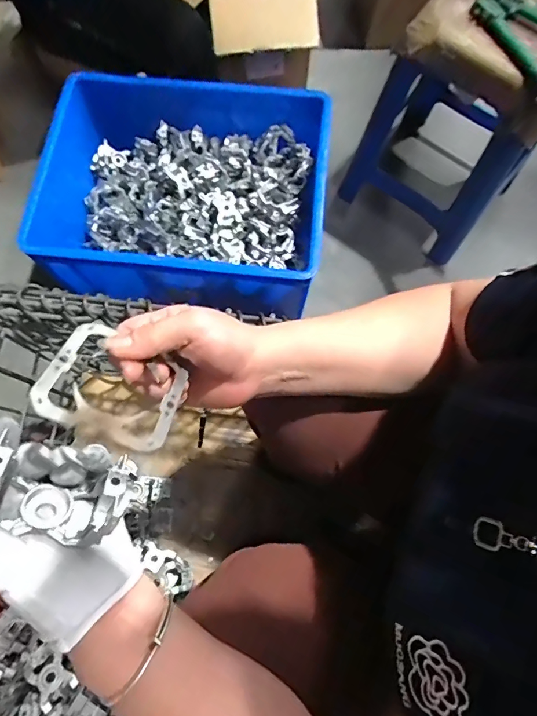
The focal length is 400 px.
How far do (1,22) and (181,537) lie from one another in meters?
1.591

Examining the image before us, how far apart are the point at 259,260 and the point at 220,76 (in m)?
0.474

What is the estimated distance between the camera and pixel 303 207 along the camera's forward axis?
0.809 m

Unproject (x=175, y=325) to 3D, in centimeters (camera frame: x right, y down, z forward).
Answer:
(-5.9, -2.1, 25.1)

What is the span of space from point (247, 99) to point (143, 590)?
90.4 cm

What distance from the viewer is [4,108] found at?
1.204 m

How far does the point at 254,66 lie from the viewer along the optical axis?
101.1cm

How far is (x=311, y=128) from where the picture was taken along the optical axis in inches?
32.12

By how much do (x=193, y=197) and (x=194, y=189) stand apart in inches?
0.57

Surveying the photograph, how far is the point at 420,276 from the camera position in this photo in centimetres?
102.1

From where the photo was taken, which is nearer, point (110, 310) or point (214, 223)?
point (110, 310)

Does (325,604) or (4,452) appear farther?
(325,604)

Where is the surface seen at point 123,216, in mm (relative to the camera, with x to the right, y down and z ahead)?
(-299, -291, 820)

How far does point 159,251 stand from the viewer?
2.593 feet

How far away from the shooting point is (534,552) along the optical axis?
7.87 inches

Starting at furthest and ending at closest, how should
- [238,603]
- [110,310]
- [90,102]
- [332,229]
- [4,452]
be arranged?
[332,229], [90,102], [110,310], [238,603], [4,452]

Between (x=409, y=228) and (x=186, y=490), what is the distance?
786 mm

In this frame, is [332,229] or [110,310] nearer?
[110,310]

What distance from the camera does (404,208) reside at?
3.086ft

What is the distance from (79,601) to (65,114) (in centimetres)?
88.2

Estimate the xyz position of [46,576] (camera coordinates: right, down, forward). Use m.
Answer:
(-0.132, 0.129, 0.237)

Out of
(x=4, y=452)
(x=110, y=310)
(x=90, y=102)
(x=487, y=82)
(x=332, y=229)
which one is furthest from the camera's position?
(x=332, y=229)

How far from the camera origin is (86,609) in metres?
0.244
